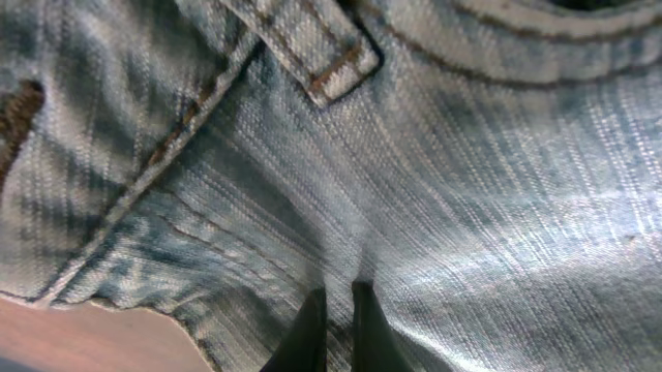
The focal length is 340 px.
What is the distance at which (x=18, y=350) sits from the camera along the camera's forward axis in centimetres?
21.7
